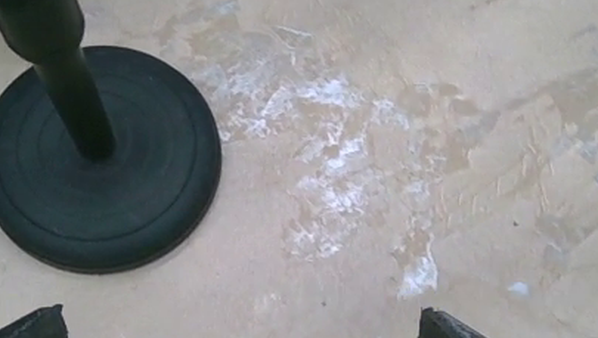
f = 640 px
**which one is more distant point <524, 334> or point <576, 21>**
point <576, 21>

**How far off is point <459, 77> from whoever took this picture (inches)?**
13.2

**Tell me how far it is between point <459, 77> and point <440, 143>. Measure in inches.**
1.6

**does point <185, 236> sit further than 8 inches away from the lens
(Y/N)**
Y.

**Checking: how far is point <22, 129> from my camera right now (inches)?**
11.0

